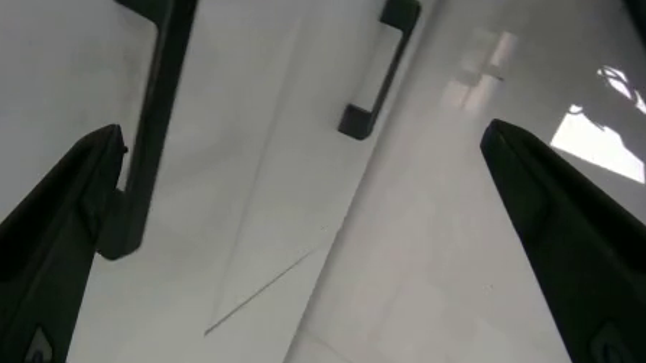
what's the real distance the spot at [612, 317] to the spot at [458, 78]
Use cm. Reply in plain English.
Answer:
The spot at [612, 317] and the spot at [458, 78] are 41.6 centimeters apart.
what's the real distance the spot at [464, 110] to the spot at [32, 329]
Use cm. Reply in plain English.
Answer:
The spot at [464, 110] and the spot at [32, 329] are 45.6 centimeters apart.
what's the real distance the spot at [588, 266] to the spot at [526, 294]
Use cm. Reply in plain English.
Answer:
The spot at [588, 266] and the spot at [526, 294] are 43.2 centimeters apart.
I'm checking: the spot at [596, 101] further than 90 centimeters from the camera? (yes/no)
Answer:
No.
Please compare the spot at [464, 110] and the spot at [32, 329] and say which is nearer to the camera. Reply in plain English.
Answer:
Of the spot at [464, 110] and the spot at [32, 329], the shallower in depth is the spot at [32, 329].
